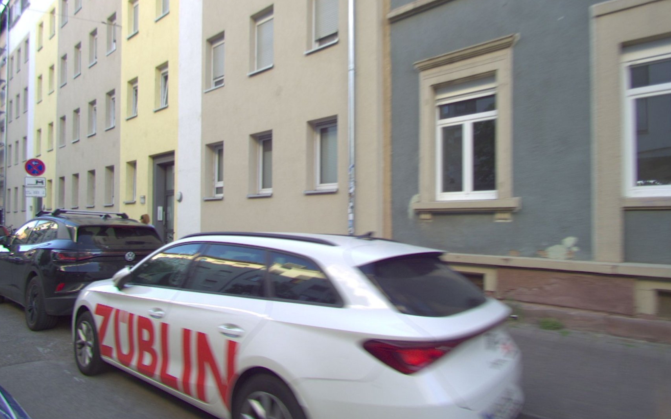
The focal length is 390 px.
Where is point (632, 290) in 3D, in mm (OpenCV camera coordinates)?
(3456, 919, 4762)

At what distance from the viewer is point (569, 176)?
5192mm

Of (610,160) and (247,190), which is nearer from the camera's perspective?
(610,160)

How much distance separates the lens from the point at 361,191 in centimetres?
697

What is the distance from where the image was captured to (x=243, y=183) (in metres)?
8.99

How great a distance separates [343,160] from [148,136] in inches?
296

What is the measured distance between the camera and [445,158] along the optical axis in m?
6.50

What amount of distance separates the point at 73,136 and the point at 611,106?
61.5 feet

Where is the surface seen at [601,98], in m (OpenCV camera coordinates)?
(3.25, -1.32, 4.97)

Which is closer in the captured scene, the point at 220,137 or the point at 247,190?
the point at 247,190

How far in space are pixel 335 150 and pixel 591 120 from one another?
167 inches

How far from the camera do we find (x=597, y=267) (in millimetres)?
4900

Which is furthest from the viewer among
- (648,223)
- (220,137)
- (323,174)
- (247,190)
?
(220,137)

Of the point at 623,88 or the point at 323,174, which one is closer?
the point at 623,88

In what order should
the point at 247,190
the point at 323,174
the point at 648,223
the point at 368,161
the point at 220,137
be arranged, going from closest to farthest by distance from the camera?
the point at 648,223
the point at 368,161
the point at 323,174
the point at 247,190
the point at 220,137

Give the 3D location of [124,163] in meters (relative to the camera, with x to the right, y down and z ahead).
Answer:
(-7.26, -1.52, 13.09)

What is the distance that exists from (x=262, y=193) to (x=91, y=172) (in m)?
9.88

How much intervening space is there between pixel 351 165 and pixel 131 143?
9206mm

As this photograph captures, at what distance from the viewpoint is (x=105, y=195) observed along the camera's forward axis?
14.1m

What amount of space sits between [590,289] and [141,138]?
12.4 metres

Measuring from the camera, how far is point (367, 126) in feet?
22.8

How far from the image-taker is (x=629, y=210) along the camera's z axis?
190 inches

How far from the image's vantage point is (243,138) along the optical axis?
9.03 metres
